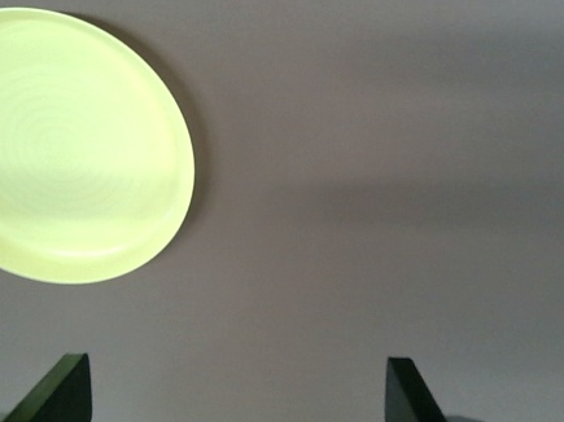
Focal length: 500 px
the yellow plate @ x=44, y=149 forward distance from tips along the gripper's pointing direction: 17.4 centimeters.
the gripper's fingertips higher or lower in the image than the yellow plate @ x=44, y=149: Lower.
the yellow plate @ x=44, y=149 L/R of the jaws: Left.
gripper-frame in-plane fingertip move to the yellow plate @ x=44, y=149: Left by 14.0 centimeters, up by 6.5 centimeters.
